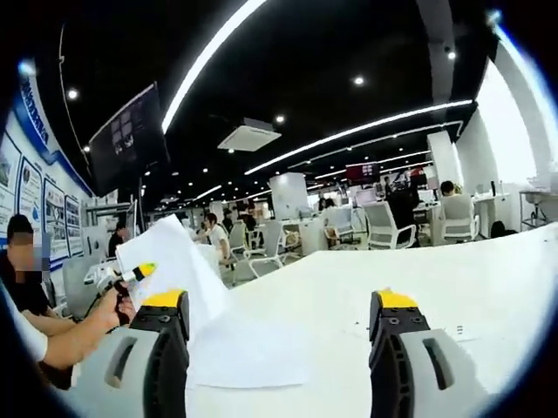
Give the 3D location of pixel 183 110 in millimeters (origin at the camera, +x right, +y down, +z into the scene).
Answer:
(-1571, -1668, 2379)

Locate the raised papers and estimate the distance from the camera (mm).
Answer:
[170, 257], 375 mm

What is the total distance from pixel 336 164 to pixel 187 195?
14.880 ft

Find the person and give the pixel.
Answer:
[26,300]

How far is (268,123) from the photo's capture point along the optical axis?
3359 mm

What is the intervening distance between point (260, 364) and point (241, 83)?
287.9 centimetres

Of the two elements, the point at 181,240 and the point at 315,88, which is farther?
the point at 315,88

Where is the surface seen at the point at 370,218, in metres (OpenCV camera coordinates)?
(1.124, 0.082, 2.053)

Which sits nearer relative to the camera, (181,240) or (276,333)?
(276,333)

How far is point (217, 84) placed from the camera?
2023mm

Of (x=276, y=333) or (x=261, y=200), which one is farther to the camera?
(x=261, y=200)

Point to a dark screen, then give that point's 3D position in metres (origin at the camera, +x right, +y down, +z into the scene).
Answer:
(131, 140), at (-0.624, -0.300, 0.542)

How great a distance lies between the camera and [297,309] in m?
0.433

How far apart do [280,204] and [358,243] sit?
88.26 inches

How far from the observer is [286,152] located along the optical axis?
15.564 ft

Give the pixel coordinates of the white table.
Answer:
(453, 287)

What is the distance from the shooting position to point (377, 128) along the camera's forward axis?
13.050 ft

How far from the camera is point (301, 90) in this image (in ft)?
8.148

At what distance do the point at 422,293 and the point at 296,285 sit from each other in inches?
16.49

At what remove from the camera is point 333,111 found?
315.1cm

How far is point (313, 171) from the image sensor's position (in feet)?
16.788
